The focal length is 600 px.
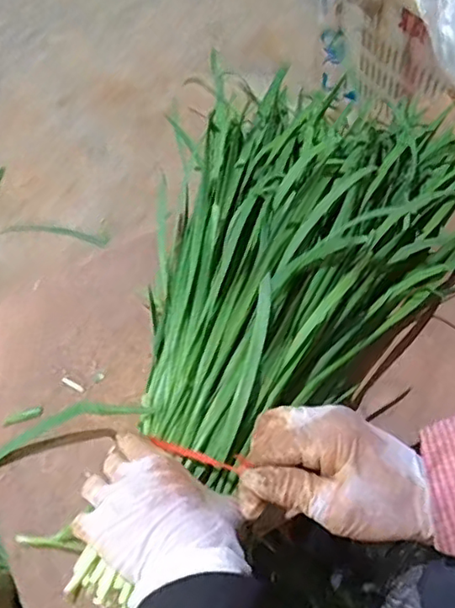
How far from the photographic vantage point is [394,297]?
504 mm

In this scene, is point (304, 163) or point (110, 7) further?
point (110, 7)

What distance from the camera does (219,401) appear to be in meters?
0.43

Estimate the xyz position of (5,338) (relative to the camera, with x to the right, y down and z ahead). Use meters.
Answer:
(-0.197, 0.031, 0.555)

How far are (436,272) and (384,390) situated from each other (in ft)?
0.38

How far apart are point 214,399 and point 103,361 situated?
15.0 centimetres

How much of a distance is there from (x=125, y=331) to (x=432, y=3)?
1.414 ft

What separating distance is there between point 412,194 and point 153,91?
1.896ft

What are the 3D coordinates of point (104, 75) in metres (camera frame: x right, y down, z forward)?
(-0.207, -0.389, 1.038)

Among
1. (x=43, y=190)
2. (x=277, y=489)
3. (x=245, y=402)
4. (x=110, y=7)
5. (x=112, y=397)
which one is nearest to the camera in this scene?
(x=277, y=489)

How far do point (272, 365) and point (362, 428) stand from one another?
12.4cm

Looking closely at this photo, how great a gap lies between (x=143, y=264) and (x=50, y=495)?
0.703ft

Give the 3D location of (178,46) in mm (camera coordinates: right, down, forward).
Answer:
(-82, -441, 1036)

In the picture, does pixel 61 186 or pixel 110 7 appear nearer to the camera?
pixel 61 186

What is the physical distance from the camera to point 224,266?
48.2cm

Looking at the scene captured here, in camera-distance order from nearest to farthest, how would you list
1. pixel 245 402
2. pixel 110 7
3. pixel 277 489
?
pixel 277 489
pixel 245 402
pixel 110 7

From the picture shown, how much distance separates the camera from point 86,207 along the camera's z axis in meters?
0.94

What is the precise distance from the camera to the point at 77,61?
3.443ft

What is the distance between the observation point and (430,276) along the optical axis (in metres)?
0.53

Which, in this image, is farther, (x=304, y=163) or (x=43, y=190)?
(x=43, y=190)

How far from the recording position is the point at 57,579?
48.3 centimetres

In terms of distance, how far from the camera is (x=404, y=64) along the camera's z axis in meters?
0.72

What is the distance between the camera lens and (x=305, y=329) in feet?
1.52
